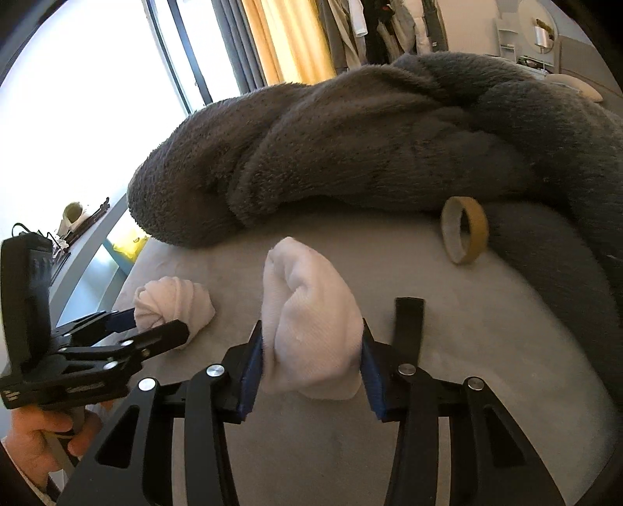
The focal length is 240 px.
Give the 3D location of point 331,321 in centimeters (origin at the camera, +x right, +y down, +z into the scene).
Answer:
(0.8, 2.2, 8.9)

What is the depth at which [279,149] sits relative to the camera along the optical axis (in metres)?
0.161

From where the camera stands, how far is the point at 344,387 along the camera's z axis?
0.337ft

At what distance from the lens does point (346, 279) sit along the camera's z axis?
0.189 meters

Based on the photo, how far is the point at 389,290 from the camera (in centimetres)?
17.4

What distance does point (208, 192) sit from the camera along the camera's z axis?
206mm

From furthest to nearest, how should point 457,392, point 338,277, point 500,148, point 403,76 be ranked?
1. point 403,76
2. point 500,148
3. point 338,277
4. point 457,392

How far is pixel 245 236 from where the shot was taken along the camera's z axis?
0.832 feet

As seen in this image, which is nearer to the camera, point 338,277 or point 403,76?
point 338,277

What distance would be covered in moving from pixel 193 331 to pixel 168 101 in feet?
7.232

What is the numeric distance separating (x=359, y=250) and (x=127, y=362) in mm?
197

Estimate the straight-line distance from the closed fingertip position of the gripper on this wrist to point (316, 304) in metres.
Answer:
0.047

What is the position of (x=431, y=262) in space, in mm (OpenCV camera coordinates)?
(101, 0, 183)

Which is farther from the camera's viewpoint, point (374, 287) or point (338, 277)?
point (374, 287)

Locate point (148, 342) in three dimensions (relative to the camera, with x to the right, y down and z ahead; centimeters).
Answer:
(-10.4, 5.1, 12.1)

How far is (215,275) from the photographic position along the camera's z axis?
221 mm

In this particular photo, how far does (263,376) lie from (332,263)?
125 mm

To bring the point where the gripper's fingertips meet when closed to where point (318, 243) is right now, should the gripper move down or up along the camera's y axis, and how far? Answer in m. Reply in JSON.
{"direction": "up", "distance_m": 0.055}

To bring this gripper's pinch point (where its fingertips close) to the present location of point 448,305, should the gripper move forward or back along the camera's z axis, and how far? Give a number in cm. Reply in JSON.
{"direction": "forward", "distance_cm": 2.3}

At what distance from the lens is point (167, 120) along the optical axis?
4.708ft

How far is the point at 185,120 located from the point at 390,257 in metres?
0.243

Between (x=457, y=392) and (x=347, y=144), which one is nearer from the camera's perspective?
(x=457, y=392)

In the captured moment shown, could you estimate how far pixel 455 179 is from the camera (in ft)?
0.543

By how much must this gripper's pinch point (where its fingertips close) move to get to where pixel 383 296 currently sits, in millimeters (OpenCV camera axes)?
(53, -11, 42)

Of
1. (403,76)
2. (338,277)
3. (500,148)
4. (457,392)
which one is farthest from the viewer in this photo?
(403,76)

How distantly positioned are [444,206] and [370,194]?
0.068 meters

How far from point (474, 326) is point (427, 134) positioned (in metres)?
0.158
